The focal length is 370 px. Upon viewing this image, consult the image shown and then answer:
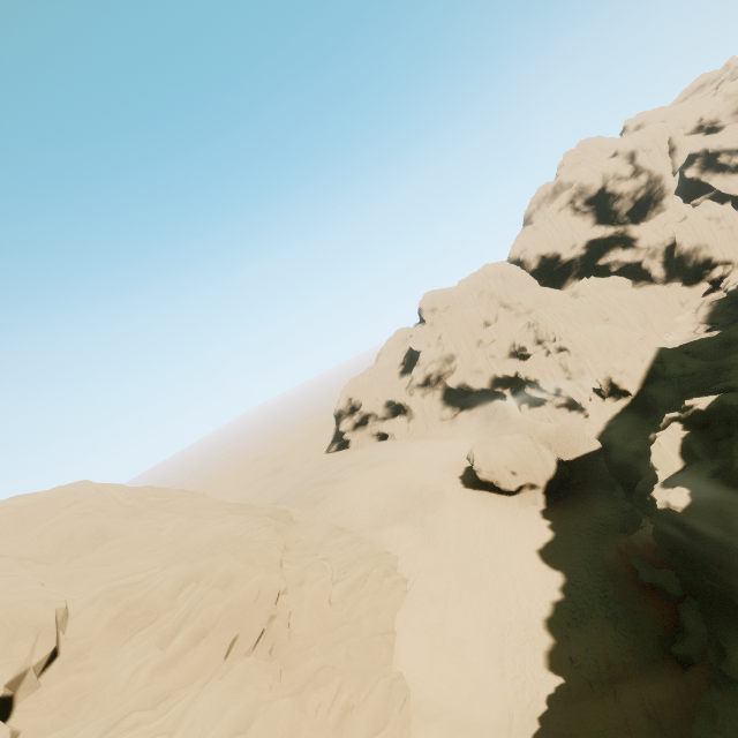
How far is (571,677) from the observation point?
805 inches

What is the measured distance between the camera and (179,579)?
58.0 ft

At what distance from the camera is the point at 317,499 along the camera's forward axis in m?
54.0

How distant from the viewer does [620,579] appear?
2475 centimetres

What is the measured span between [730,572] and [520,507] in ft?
74.8

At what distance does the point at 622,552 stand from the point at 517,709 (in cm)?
1317

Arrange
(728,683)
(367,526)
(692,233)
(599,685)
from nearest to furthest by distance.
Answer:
(728,683) → (599,685) → (367,526) → (692,233)

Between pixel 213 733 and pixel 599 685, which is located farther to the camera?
pixel 599 685

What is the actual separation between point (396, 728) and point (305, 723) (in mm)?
8385

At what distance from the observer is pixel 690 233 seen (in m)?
78.5

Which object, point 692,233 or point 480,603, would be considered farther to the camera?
point 692,233

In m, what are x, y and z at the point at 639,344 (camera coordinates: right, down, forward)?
(41.45, -3.80, 56.56)

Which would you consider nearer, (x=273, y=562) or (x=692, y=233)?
(x=273, y=562)

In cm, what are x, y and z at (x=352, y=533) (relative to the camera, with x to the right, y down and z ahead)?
(-177, 1744, 3916)

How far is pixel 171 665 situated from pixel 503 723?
16.8 meters

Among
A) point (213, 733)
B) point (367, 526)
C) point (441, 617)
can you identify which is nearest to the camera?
point (213, 733)

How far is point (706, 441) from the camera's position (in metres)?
17.7

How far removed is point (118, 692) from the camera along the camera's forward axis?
1213cm

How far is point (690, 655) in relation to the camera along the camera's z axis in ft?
59.1

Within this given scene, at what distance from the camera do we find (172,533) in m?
23.3

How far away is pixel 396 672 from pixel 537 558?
53.8ft

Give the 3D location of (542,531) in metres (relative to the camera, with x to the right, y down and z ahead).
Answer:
(15.39, 14.37, 32.72)

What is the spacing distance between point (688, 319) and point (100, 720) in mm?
96435
